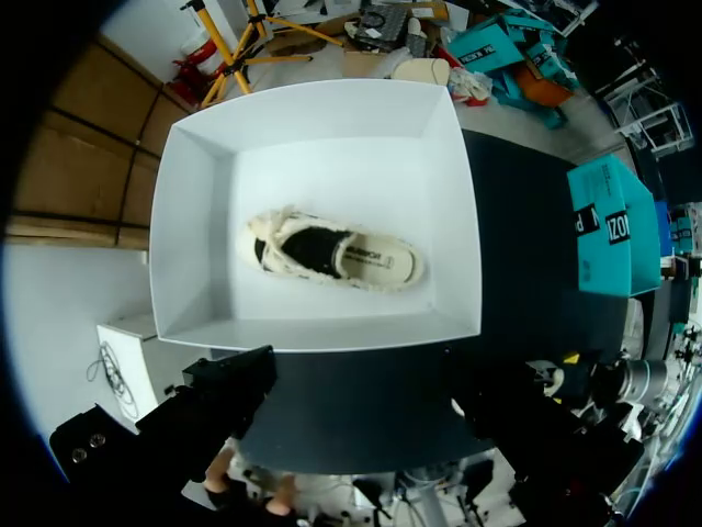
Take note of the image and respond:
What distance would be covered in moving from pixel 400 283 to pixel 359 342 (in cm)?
11.8

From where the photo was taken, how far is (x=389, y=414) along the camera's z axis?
0.348 metres

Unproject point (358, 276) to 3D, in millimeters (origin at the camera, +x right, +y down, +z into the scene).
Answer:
(1, 9, 318)

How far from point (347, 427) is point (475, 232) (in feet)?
1.231

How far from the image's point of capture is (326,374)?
13.59 inches

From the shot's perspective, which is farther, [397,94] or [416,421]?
[416,421]

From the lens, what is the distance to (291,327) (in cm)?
29.1

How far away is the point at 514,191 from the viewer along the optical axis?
1.137 ft

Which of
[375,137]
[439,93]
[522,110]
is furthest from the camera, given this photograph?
[522,110]

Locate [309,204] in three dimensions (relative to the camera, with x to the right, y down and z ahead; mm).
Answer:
(-73, -99, 341)

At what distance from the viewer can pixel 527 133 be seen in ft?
3.637

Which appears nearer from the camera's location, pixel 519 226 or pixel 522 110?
pixel 519 226

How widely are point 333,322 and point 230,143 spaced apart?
336 mm

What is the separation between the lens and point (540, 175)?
34.7 cm

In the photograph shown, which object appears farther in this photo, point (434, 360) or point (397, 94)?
point (434, 360)

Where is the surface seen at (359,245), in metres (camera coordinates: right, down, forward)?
(0.002, -0.034, 0.320)

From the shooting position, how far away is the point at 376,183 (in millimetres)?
342

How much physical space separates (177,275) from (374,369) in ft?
1.090

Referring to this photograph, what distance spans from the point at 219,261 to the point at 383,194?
0.289 meters

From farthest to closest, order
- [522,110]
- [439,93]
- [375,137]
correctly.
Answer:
[522,110], [375,137], [439,93]

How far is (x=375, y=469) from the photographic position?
35.0 centimetres

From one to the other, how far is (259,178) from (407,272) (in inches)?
11.02

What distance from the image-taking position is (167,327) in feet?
0.730
